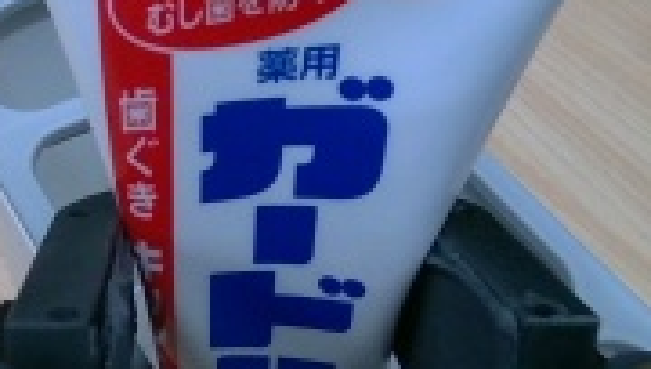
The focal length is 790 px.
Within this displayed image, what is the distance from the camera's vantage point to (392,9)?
6.2 centimetres

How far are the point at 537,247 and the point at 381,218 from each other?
6.7 cm

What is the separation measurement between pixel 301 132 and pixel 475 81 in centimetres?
1.5

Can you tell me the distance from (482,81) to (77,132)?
0.276ft

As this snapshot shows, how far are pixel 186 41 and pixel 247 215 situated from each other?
0.063ft

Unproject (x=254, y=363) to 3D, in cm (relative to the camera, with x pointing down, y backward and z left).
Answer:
(1.9, -8.4, 0.8)

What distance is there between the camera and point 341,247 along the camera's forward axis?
0.078 metres

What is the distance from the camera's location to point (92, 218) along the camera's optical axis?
88mm

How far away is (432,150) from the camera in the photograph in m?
0.072

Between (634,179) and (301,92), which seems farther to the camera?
(634,179)

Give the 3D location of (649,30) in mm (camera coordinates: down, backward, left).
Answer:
(-66, -365, -137)

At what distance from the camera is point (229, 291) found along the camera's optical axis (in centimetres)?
7.9

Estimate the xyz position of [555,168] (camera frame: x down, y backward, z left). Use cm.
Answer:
(-0.6, -30.6, -8.3)

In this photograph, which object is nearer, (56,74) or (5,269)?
(56,74)

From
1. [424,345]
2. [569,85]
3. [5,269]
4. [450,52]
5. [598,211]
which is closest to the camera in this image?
[450,52]

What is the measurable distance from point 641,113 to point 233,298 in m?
0.288

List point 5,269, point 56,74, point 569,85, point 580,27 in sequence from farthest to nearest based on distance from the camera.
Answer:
1. point 580,27
2. point 569,85
3. point 5,269
4. point 56,74

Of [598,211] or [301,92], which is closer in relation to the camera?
[301,92]

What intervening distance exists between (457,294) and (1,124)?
8.8 centimetres

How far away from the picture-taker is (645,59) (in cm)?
35.4

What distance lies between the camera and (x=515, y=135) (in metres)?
0.313

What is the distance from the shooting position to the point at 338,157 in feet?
0.233

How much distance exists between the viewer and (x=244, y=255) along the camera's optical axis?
0.077 metres
